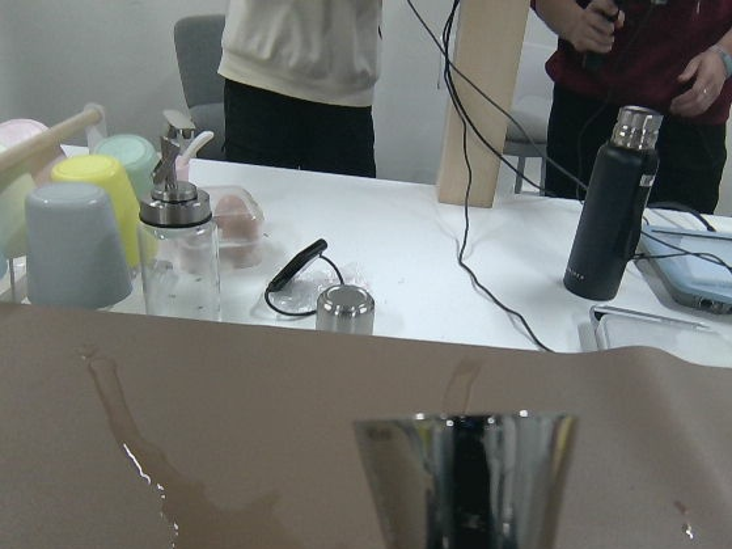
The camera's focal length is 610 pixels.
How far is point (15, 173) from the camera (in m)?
0.500
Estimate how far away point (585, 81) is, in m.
1.295
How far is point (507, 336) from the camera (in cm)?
67.4
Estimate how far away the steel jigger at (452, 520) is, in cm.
12.9
